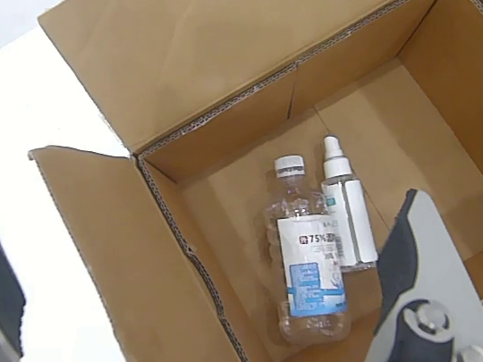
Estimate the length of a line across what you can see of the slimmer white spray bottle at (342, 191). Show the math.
Physical span ≈ 13.9 cm
Edges: (330, 136), (361, 269)
Apparent span = √((361 − 330)² + (269 − 136)²) = 137 px
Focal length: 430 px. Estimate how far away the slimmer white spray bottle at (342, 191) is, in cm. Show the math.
Depth = focal length × physical span ÷ apparent span = 430 × 13.9 ÷ 137 = 43.6 cm
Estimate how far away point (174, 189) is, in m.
0.447
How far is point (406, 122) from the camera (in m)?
0.463
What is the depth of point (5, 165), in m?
0.534
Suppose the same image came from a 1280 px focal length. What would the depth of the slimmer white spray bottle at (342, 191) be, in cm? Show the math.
Depth = focal length × physical span ÷ apparent span = 1280 × 13.9 ÷ 137 = 129.9 cm
